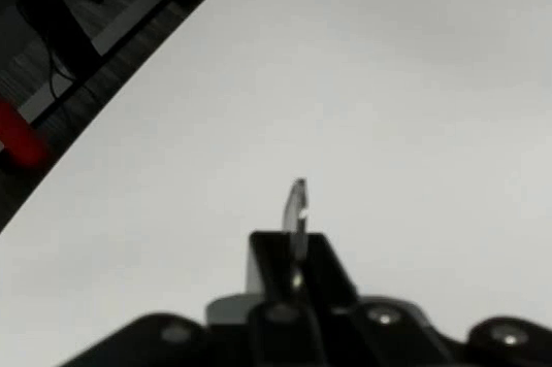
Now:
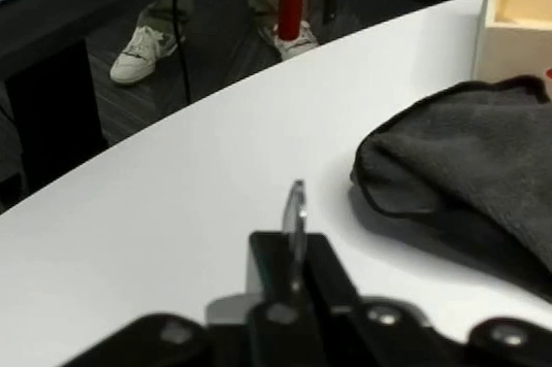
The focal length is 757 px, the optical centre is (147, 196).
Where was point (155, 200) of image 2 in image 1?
out of view
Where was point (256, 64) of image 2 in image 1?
out of view
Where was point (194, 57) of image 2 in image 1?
out of view
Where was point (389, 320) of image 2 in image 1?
on the gripper
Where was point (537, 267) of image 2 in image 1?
out of view
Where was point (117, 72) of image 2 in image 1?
out of view
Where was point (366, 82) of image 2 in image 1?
out of view
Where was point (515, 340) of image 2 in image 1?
on the gripper
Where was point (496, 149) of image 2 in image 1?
out of view
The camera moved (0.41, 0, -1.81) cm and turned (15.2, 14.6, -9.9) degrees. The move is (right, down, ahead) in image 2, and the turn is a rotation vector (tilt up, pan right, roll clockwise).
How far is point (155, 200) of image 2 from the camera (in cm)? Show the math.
Match in image 1: out of view, so can't triangulate
Estimated depth ≈ 45.4 cm
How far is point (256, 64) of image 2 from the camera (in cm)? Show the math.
Match in image 1: out of view, so can't triangulate
Estimated depth ≈ 198.2 cm
